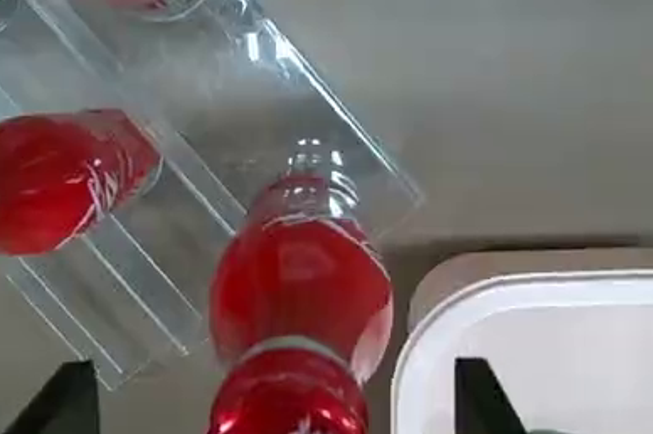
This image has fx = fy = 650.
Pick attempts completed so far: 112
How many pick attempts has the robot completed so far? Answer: It has completed 112 pick attempts so far.
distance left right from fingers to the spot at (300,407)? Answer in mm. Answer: right by 6 mm
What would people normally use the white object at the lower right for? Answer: It looks like an open tub or tray, which is normally used for holding things.
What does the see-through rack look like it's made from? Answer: It looks like it's made of clear plastic, perhaps acrylic.
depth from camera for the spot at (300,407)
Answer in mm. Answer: 108 mm
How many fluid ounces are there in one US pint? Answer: 16 fluid ounces
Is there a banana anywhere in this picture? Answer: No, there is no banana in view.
